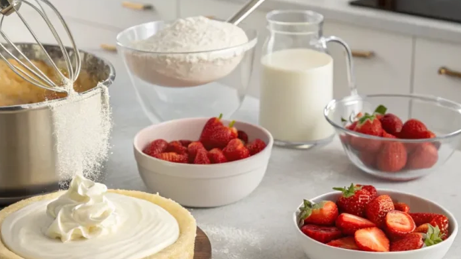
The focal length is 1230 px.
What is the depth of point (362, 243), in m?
1.187
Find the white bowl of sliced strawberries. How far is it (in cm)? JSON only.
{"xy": [373, 233], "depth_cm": 119.9}
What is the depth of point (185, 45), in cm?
149.3
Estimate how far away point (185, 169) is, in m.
1.353
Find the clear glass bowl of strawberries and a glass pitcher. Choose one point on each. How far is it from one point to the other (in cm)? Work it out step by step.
Clear glass bowl of strawberries: pixel (399, 132), depth ≈ 143.0 cm
Glass pitcher: pixel (299, 79), depth ≈ 153.7 cm
Gap in the image plane ≈ 12.4 cm
Depth gap = 153.7 − 143.0 = 10.7 cm
Straight-line distance = √(gap in the image plane² + depth gap²) = √(12.4² + 10.7²) = 16.4 cm
